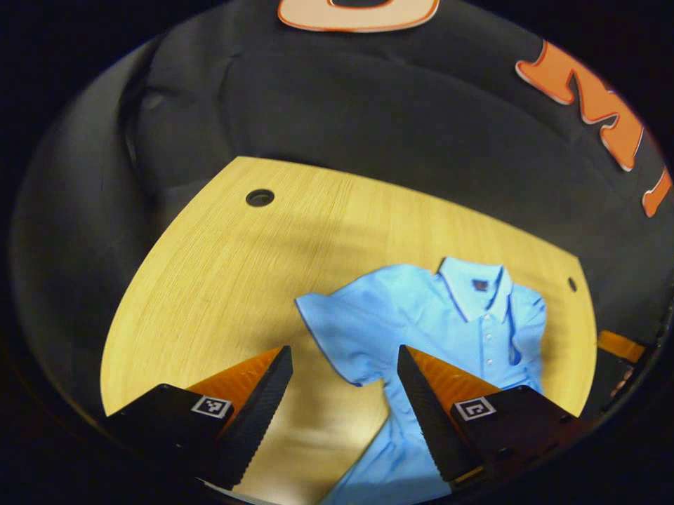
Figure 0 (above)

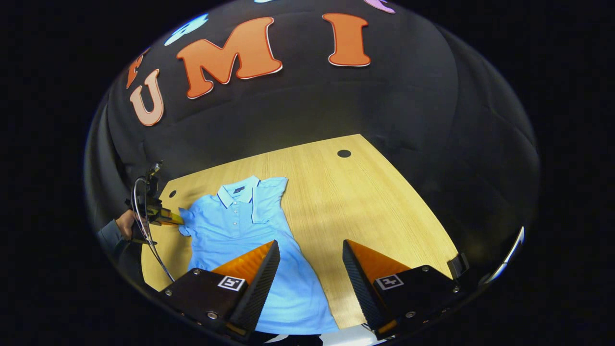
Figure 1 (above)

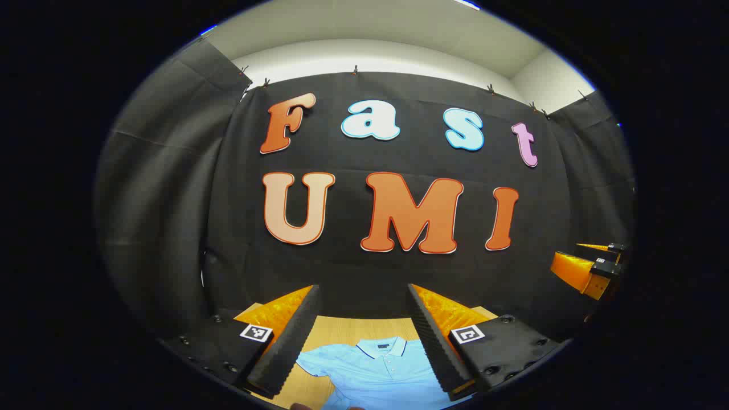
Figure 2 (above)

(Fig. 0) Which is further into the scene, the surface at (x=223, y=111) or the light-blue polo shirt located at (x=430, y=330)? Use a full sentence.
Of the surface at (x=223, y=111) and the light-blue polo shirt located at (x=430, y=330), the camera is farther from the surface at (x=223, y=111).
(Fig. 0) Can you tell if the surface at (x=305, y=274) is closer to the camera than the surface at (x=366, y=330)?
No.
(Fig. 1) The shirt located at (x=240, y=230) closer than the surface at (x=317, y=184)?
Yes.
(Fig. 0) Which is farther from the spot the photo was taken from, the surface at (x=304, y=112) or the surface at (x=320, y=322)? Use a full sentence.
Seen from the camera, of the surface at (x=304, y=112) and the surface at (x=320, y=322) the further one is the surface at (x=304, y=112).
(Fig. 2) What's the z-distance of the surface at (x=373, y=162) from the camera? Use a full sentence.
In camera coordinates, the surface at (x=373, y=162) has a depth of 700 millimeters.
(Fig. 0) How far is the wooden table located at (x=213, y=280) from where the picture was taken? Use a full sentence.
The wooden table located at (x=213, y=280) lies at roughly 301 millimeters from the camera.
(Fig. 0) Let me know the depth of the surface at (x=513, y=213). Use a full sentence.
The depth at the surface at (x=513, y=213) is 427 millimeters.
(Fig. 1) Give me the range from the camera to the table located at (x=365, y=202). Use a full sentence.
The table located at (x=365, y=202) sits 374 millimeters from the camera.
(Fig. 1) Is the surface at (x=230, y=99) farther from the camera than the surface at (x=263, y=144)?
No.
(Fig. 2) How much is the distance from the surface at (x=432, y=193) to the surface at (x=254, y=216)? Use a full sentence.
The Euclidean distance from the surface at (x=432, y=193) to the surface at (x=254, y=216) measures 770 millimeters.
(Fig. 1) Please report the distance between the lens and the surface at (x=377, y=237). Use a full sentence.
The distance between the lens and the surface at (x=377, y=237) is 292 millimeters.
